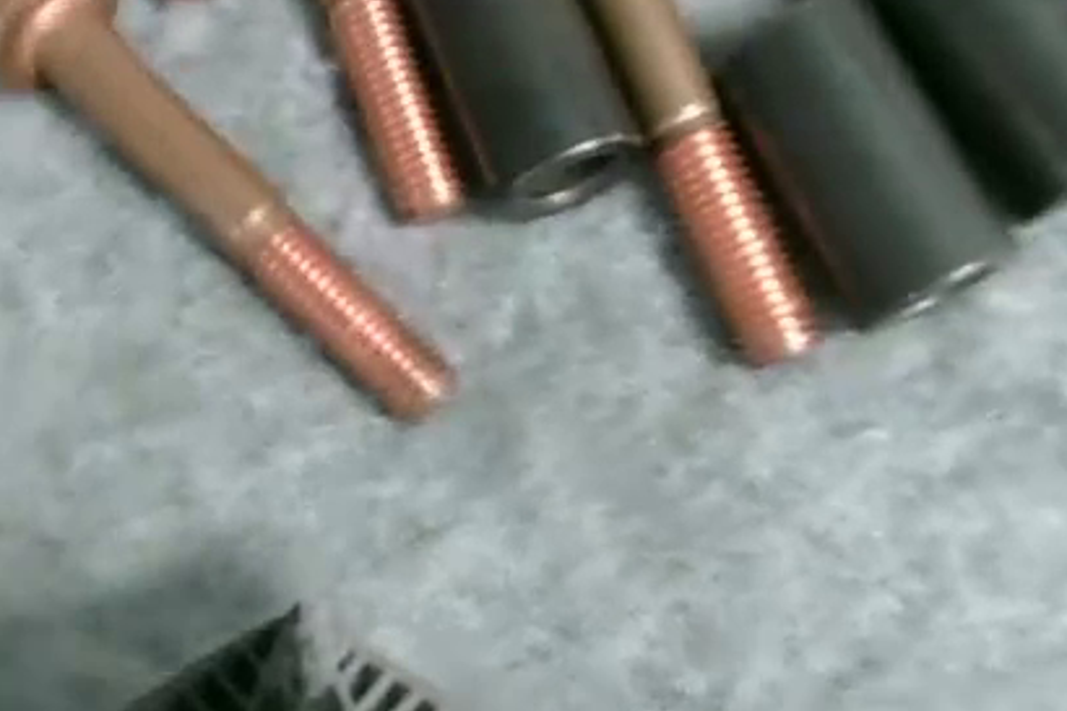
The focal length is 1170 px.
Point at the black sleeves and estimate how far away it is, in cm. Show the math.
Location: (511, 48)
Endpoints: (435, 81), (584, 12)
Apparent size = sqrt((584 - 435)**2 + (81 - 12)**2) = 164 px
Physical size ~ 1.8 cm
Distance from the camera = focal length * physical size / apparent size = 1170 * 1.8 / 164 = 12.8 cm
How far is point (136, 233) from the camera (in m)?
0.145
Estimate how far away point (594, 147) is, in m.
0.125
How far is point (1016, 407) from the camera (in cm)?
12.7
